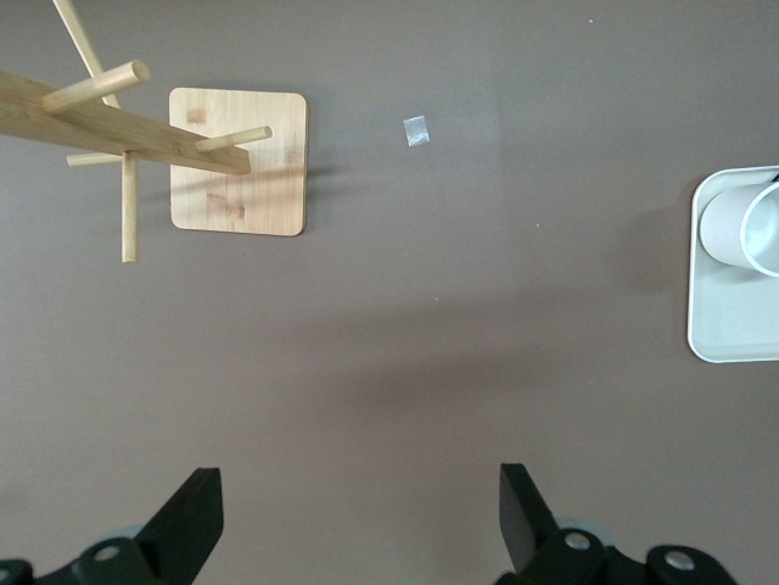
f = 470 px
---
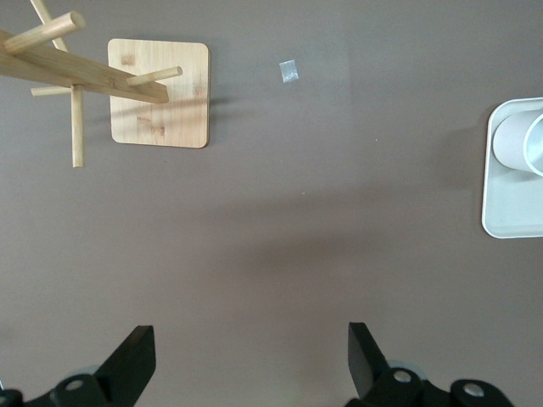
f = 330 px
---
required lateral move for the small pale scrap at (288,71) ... right
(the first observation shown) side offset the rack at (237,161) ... left by 16 centimeters
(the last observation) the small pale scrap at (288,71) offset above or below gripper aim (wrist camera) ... up by 24 centimeters
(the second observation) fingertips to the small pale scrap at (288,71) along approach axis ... 37 centimeters
